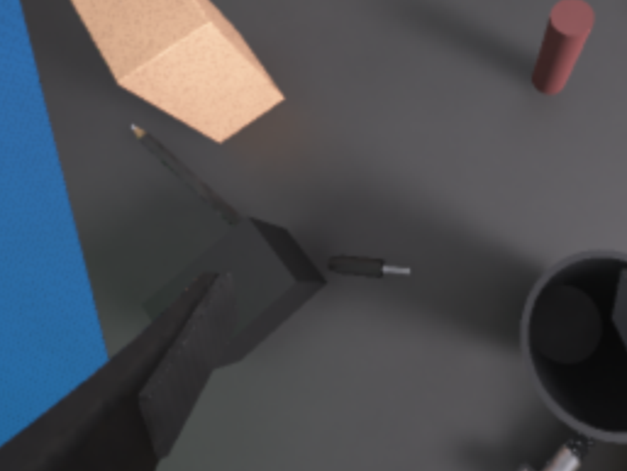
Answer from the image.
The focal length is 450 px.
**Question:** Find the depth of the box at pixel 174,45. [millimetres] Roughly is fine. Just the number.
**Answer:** 239

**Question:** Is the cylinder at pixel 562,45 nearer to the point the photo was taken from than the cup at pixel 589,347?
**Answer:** Yes.

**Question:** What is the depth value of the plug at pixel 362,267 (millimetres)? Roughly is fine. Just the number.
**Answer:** 283

